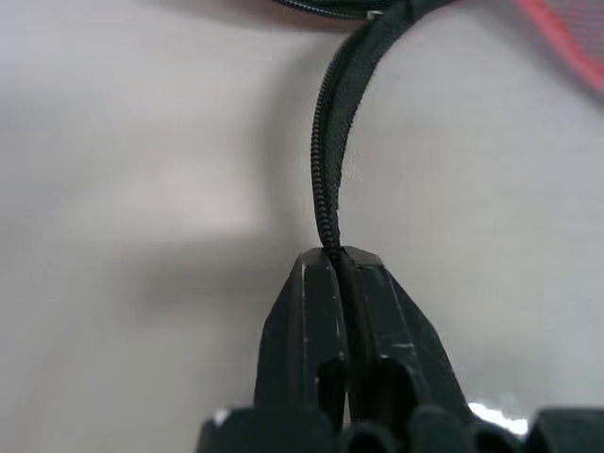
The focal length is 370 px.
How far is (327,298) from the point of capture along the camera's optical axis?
0.231 feet

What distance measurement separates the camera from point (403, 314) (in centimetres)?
6.9

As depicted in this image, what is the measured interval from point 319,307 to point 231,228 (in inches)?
2.09

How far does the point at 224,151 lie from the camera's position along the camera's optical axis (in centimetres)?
12.0

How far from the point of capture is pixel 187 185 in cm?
11.6

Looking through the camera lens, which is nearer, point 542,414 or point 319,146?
point 542,414

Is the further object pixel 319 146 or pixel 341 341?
pixel 319 146

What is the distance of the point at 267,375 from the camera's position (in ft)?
0.20

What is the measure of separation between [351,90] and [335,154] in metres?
0.02

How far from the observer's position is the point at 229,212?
0.12 m

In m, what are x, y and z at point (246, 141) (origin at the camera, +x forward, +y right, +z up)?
(0.121, -0.018, 0.028)

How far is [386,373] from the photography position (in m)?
0.06

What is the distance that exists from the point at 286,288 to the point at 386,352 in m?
0.02

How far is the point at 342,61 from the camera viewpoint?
10.0 cm

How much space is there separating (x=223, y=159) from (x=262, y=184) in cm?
1.5

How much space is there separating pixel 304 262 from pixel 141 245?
0.181ft

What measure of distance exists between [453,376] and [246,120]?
0.10 m

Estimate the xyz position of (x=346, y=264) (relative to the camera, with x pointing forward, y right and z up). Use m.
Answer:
(0.083, 0.010, -0.008)

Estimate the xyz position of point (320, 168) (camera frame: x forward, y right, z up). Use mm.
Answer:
(91, 5, 15)

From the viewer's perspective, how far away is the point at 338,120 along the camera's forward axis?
3.82 inches
